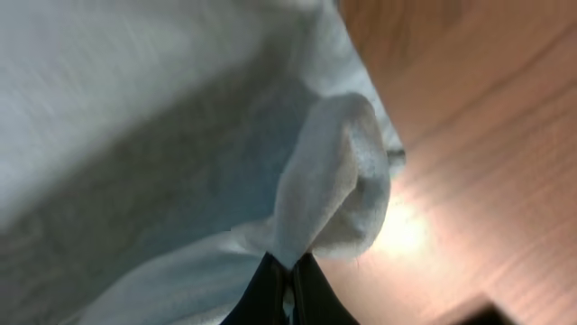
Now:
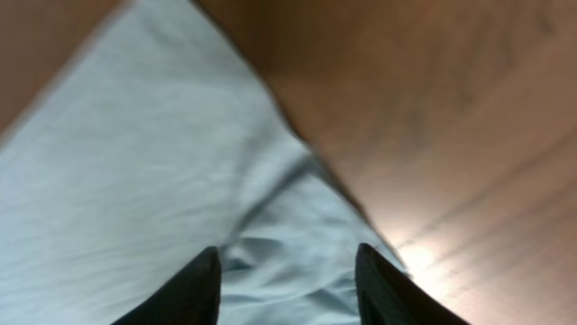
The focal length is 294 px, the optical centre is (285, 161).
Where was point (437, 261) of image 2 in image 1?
[409, 179]
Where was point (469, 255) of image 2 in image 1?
[438, 172]
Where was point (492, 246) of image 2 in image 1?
[459, 162]
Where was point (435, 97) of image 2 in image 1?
[413, 14]
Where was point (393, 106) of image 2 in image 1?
[372, 24]
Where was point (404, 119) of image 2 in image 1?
[383, 38]
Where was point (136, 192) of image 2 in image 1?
[110, 125]
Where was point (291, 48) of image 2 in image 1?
out of view
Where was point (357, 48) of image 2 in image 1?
out of view
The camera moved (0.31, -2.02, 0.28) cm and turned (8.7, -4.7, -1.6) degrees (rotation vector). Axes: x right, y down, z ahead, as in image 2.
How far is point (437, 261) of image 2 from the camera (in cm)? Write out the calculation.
Same point in image 1: (409, 179)
Lens distortion: small
Corrected for the turn = (409, 179) rotated by (-8.7, 4.7, 1.6) degrees = (441, 230)
Parallax in y = 230 − 261 = -31 px
Pixels from centre = 230 − 161 = 69 px
Depth = (focal length × move down − pixels from centre × move ahead) ÷ parallax = (294 × (-2.02) − 69 × 0.28) ÷ (-31) = (-593.88 − 19.32) ÷ (-31) = -613.2 ÷ (-31) = 19.8 cm
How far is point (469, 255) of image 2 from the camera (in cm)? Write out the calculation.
Same point in image 1: (438, 172)
Lens distortion: small
Corrected for the turn = (438, 172) rotated by (-8.7, 4.7, 1.6) degrees = (472, 224)
Parallax in y = 224 − 255 = -31 px
Pixels from centre = 224 − 161 = 63 px
Depth = (focal length × move down − pixels from centre × move ahead) ÷ parallax = (294 × (-2.02) − 63 × 0.28) ÷ (-31) = (-593.88 − 17.64) ÷ (-31) = -611.52 ÷ (-31) = 19.7 cm
